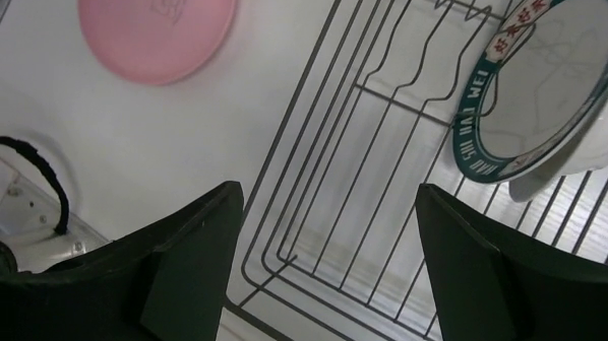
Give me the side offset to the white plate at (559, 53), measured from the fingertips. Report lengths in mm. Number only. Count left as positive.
-170
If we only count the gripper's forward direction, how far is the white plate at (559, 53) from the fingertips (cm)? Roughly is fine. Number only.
15
